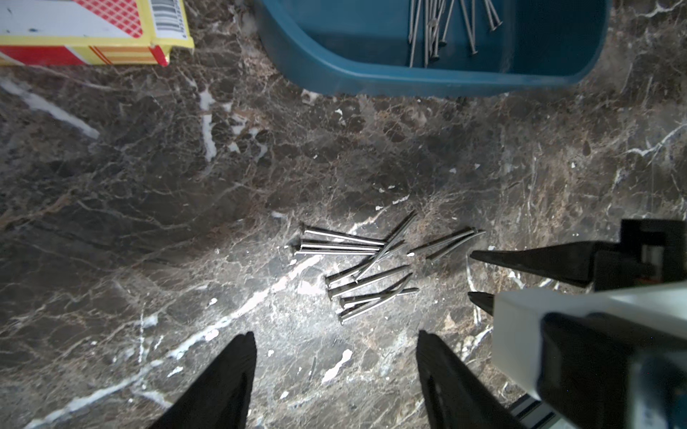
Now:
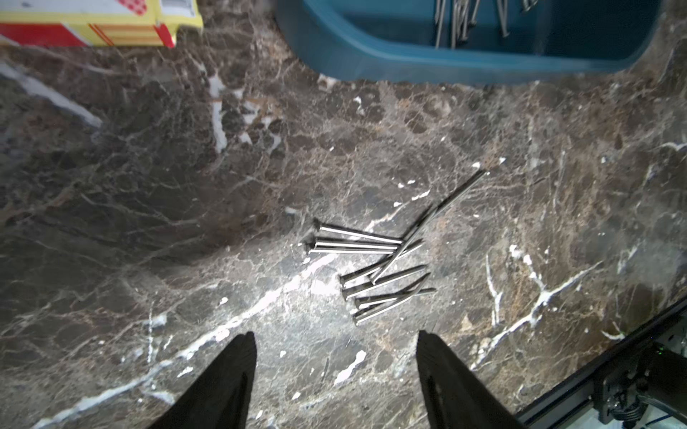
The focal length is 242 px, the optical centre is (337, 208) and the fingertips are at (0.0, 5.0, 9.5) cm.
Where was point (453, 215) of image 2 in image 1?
[433, 218]
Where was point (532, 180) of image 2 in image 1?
[507, 184]
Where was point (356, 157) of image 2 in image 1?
[338, 164]
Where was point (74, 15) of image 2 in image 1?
[77, 38]
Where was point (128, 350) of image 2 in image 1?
[120, 350]
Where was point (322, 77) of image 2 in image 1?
[305, 91]
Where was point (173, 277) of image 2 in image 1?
[164, 279]
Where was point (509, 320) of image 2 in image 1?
[491, 318]
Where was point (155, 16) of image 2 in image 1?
[150, 39]
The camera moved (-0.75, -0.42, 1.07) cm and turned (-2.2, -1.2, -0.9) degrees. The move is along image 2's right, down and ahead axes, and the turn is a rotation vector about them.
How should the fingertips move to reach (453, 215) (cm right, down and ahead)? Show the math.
Same point in image 1: (433, 218)
Lens distortion: small
Corrected for the turn = (433, 218) rotated by (2.2, 1.2, 0.9) degrees = (439, 210)
Shift in x = 439 - 453 = -14 px
Pixels from centre = 439 - 337 = 102 px
Depth = (focal length · move right - pixels from centre · move ahead) / shift = (242 · (-0.75) - 102 · 1.07) / (-14) = (-181.5 - 109.14) / (-14) = -290.64 / (-14) = 20.8 cm
Right of the camera = (x - centre x) · depth / focal length = (453 - 337) · 20.8 / 242 = 10.0 cm
Down from the camera = (y - centre y) · depth / focal length = (215 - 208) · 20.8 / 242 = 0.6 cm
Offset = (right, down, depth) - fingertips = (10.0, 0.6, 20.8) - (0.0, 5.0, 9.5) = (10.0, -4.4, 11.3) cm
Would closing now pinch that exact spot? no
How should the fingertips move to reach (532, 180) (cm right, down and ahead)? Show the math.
Same point in image 1: (507, 184)
Lens distortion: small
Corrected for the turn = (507, 184) rotated by (2.2, 1.2, 0.9) degrees = (516, 177)
Shift in x = 516 - 532 = -16 px
Pixels from centre = 516 - 337 = 179 px
Depth = (focal length · move right - pixels from centre · move ahead) / shift = (242 · (-0.75) - 179 · 1.07) / (-16) = (-181.5 - 191.53) / (-16) = -373.03 / (-16) = 23.3 cm
Right of the camera ≈ 18.9 cm
Down from the camera ≈ -2.5 cm
Offset = (right, down, depth) - fingertips = (18.9, -2.5, 23.3) - (0.0, 5.0, 9.5) = (18.9, -7.5, 13.8) cm
Would closing now pinch that exact spot? no
